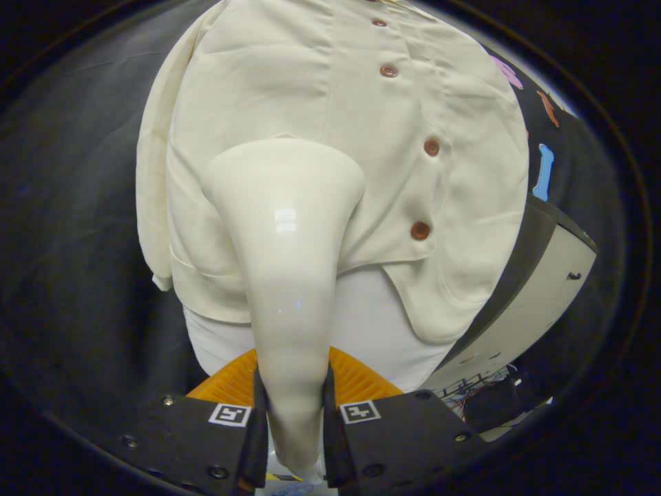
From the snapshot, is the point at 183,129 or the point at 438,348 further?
the point at 438,348

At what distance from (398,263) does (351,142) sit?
0.373 ft

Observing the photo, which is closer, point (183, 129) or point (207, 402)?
point (207, 402)

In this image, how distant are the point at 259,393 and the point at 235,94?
8.66 inches

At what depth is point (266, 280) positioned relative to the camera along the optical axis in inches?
3.97

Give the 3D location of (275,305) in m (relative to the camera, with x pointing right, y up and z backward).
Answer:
(-0.025, -0.031, -0.099)

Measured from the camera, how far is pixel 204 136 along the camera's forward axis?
0.133 meters

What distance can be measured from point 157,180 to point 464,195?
0.907 ft

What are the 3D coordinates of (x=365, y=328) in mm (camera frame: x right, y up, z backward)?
(37, -91, -211)

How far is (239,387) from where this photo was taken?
0.081m

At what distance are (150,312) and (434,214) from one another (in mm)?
473

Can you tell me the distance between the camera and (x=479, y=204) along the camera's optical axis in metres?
0.171

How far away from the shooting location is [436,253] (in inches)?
7.23

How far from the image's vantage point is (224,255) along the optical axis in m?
0.169

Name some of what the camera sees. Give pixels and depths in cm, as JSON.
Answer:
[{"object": "sleeve", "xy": [154, 173], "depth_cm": 15.1}, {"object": "white underlayer", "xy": [375, 324], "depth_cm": 21.0}, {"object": "shirt", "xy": [334, 137], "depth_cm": 14.2}, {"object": "steamer", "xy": [287, 275], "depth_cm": 10.1}]

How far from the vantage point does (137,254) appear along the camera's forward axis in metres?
0.268

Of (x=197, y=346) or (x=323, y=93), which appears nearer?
(x=323, y=93)

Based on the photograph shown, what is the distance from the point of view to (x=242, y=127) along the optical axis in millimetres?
134
